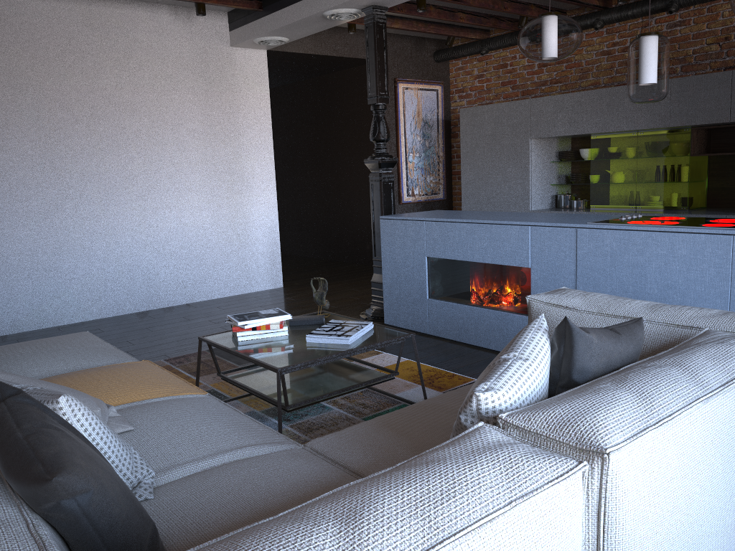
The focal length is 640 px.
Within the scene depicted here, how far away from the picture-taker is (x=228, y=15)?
6.06 m

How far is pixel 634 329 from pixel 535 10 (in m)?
5.31

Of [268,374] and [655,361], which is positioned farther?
[268,374]

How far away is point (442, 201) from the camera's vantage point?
814 cm

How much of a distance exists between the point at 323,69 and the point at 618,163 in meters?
3.68

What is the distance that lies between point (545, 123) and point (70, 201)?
440cm

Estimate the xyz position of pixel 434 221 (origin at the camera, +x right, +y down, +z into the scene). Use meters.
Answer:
(0.46, -0.40, 4.33)

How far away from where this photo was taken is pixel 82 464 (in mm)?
1163

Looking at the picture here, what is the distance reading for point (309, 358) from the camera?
270 centimetres

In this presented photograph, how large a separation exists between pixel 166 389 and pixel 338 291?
3.96 metres

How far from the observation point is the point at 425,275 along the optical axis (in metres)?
4.46

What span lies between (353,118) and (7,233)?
418 centimetres

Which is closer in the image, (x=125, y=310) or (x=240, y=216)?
(x=125, y=310)

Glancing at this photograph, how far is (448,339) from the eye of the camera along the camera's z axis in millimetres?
4383

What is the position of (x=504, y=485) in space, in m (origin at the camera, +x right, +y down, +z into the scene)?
(0.23, 0.35, 1.07)

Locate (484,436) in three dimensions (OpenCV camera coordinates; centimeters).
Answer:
(23, 31, 126)

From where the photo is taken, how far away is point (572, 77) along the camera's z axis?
667 centimetres

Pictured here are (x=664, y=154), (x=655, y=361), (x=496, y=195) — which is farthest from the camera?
(x=496, y=195)

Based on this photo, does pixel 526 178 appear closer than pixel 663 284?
No

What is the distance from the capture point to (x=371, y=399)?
3.30 meters

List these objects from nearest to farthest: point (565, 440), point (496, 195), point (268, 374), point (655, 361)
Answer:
point (565, 440) < point (655, 361) < point (268, 374) < point (496, 195)

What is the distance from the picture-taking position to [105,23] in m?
5.40

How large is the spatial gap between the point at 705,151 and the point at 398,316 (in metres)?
3.23
